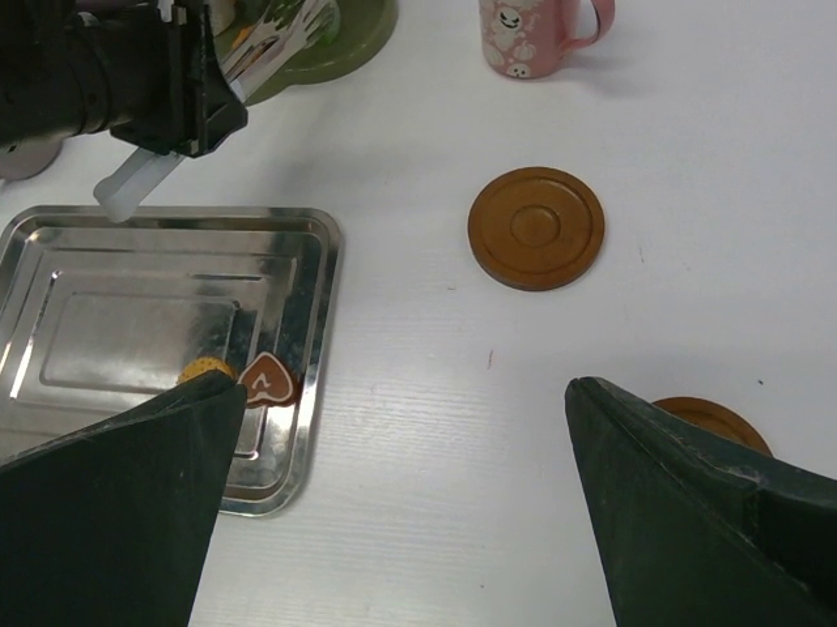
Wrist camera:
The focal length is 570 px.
Which way, left or right, should you tell someone standing in front of the camera and facing it to turn so the tray at 113,301 is straight ahead? right
To slide the tray at 113,301 toward the centre of the photo, which side of it should I push, left or right? left
